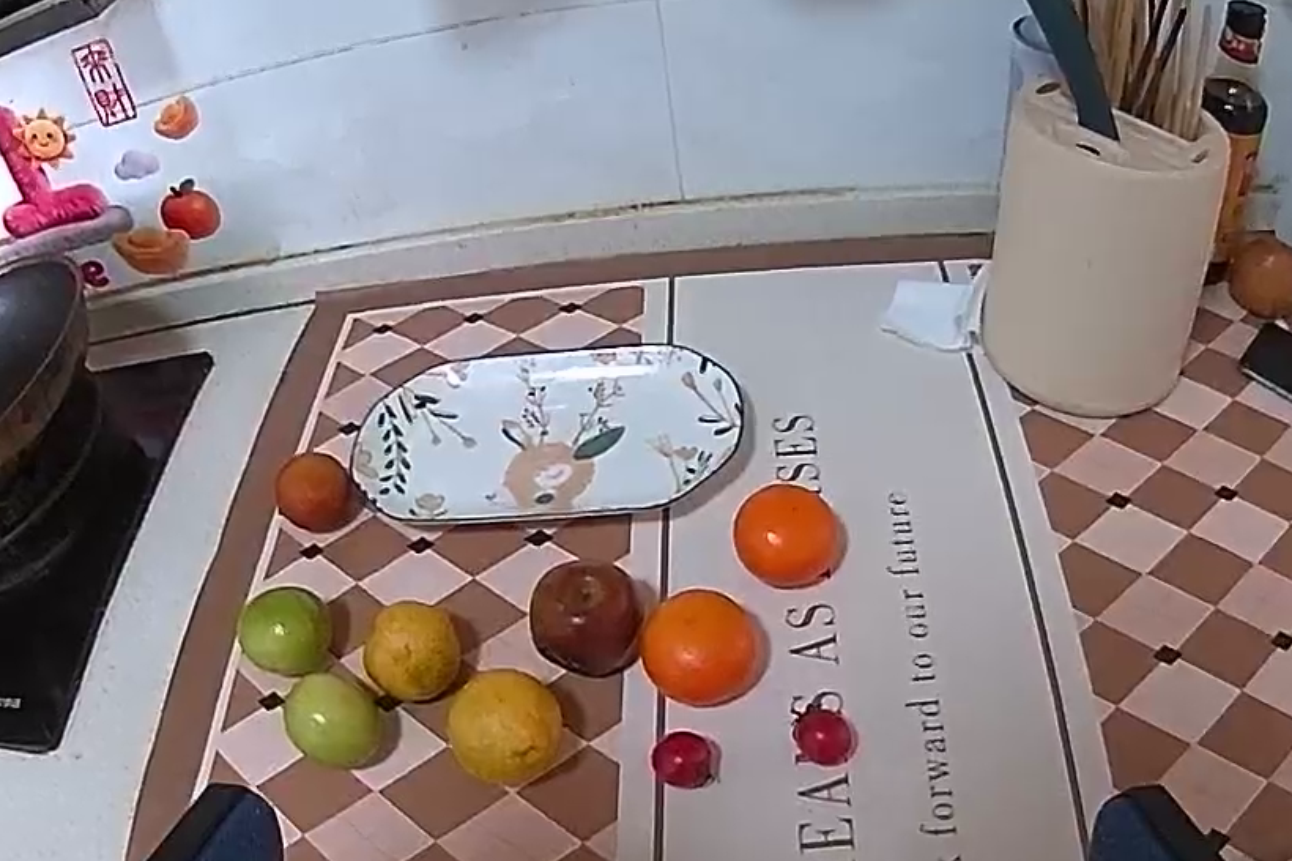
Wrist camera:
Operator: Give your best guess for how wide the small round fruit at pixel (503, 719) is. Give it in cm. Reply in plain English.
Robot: Approximately 6.1 cm.
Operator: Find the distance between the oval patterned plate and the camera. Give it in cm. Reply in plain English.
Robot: Around 68.3 cm.
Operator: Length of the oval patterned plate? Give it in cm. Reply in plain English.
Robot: close to 27.9 cm
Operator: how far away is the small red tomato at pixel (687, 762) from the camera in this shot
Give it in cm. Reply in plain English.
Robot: It's roughly 50.1 cm from the lens.
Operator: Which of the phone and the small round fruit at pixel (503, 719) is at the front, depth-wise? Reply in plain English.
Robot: Closer: the small round fruit
